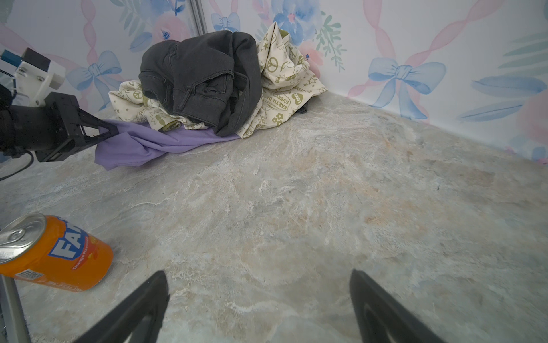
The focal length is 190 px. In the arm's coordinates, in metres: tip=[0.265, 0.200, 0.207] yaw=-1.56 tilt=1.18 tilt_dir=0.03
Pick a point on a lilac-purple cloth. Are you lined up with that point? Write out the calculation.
Lilac-purple cloth: at (165, 142)
Going straight down, the gripper lands at: (266, 320)
Gap right in the picture ≈ -0.203 m
Gap up in the picture ≈ 0.287 m
Picture right, in the arm's axes = (cos(yaw), sin(yaw)) = (cos(-1.56), sin(-1.56)) = (0.011, -1.000)
Picture up, in the arm's axes = (-sin(yaw), cos(yaw)) = (1.000, 0.011)
Move = gap right × picture right + gap up × picture up = -0.203 × (0.011, -1.000) + 0.287 × (1.000, 0.011) = (0.285, 0.206) m
New position = tip + move = (0.265, 0.200) + (0.285, 0.206) = (0.550, 0.406) m
Distance to move = √(0.285² + 0.206²) = 0.352 m
Lined up (within 0.02 m)? 0.352 ≥ 0.02, so no
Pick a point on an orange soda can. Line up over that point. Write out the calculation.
Orange soda can: at (56, 255)
Going straight down, the gripper lands at: (266, 320)
Gap right in the picture ≈ -0.236 m
Gap up in the picture ≈ 0.053 m
Picture right, in the arm's axes = (cos(yaw), sin(yaw)) = (cos(-1.56), sin(-1.56)) = (0.011, -1.000)
Picture up, in the arm's axes = (-sin(yaw), cos(yaw)) = (1.000, 0.011)
Move = gap right × picture right + gap up × picture up = -0.236 × (0.011, -1.000) + 0.053 × (1.000, 0.011) = (0.050, 0.237) m
New position = tip + move = (0.265, 0.200) + (0.050, 0.237) = (0.315, 0.437) m
Distance to move = √(0.050² + 0.237²) = 0.242 m
Lined up to begin with (within 0.02 m)? 0.242 ≥ 0.02, so no
